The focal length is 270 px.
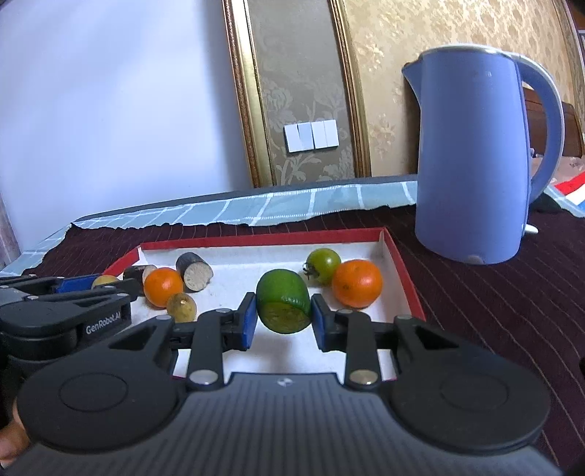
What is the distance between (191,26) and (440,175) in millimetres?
970

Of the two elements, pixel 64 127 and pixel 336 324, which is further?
pixel 64 127

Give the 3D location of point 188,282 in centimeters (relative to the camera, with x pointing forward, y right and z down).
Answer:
(27.1, -9.9, 5.3)

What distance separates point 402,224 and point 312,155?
0.584 metres

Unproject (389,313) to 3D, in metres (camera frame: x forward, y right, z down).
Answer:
(0.203, 0.085, 0.066)

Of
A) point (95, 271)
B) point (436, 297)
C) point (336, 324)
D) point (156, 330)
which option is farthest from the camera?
point (95, 271)

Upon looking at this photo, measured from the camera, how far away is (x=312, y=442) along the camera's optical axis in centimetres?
3.8

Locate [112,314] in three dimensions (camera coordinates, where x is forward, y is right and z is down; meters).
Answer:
(0.122, -0.092, 0.044)

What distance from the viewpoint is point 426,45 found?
82.1cm

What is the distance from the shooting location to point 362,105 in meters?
0.833

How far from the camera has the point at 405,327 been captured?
0.262 feet

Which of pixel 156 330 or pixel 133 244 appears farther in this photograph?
pixel 133 244

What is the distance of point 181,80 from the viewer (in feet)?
2.663

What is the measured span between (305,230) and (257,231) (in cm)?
7.2

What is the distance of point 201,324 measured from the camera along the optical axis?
85 millimetres

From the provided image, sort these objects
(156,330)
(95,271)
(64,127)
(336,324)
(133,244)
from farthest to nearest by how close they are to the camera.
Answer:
(64,127), (133,244), (95,271), (336,324), (156,330)

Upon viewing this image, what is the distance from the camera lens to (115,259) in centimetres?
39.3

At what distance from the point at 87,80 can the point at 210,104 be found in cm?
55.2

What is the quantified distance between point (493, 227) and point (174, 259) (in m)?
0.379

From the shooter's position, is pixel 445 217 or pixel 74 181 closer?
pixel 445 217

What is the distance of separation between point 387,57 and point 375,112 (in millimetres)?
239

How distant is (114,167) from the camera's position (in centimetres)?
88.5

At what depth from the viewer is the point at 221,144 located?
0.913m
